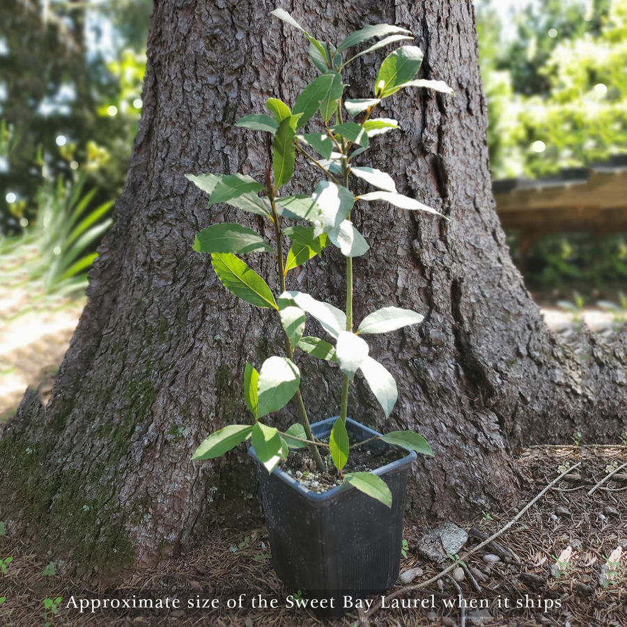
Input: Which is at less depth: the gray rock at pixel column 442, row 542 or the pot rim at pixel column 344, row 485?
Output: The pot rim, I think.
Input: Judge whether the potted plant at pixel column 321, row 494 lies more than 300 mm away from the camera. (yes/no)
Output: yes
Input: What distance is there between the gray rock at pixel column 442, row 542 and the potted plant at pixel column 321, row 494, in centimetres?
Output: About 20.5 cm.
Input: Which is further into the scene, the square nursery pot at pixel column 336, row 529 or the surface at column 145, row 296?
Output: My answer is the surface at column 145, row 296.
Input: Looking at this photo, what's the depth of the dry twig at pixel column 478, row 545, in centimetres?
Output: Somewhere near 79.3 cm.
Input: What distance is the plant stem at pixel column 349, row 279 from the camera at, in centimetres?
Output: Estimated at 69.0 cm.
